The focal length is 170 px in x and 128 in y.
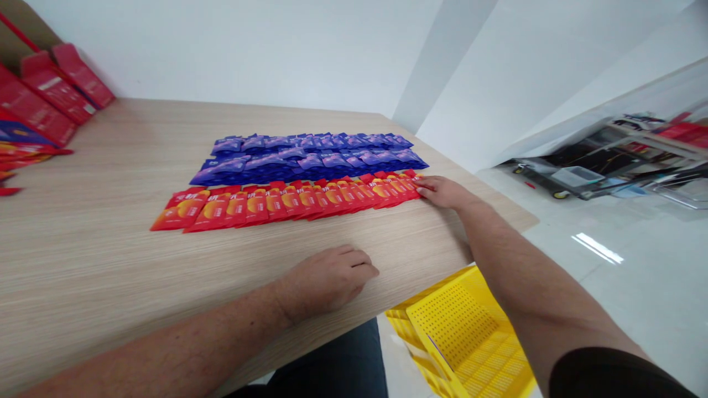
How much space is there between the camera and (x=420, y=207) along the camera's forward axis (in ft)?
1.40

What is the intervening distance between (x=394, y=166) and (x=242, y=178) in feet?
1.30

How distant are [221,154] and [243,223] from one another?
292 mm

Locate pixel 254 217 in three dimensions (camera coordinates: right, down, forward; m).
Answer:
(-0.179, 0.044, 0.319)

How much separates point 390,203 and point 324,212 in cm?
15.9

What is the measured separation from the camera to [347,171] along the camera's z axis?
1.459 ft

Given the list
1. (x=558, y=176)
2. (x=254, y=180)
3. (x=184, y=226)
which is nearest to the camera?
(x=184, y=226)

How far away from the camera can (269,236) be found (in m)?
0.31

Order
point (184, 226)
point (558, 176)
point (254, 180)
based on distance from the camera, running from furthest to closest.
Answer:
point (558, 176) > point (254, 180) > point (184, 226)

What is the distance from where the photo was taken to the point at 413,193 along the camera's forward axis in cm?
44.1

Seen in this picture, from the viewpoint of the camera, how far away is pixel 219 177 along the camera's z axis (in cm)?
36.7

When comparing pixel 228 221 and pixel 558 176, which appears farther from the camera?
pixel 558 176

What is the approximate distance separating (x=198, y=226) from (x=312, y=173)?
255mm

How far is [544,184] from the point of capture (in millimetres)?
1949

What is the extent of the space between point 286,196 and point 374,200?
0.636 ft

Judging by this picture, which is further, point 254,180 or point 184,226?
point 254,180

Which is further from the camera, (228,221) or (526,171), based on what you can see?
(526,171)

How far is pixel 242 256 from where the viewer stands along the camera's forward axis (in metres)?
0.28

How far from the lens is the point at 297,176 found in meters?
0.41

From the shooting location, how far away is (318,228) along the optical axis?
0.34m

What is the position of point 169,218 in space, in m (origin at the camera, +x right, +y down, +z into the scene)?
(-0.317, 0.043, 0.301)

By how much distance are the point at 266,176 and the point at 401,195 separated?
327 millimetres

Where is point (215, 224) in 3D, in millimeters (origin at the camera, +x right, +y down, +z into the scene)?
(-238, 57, 302)
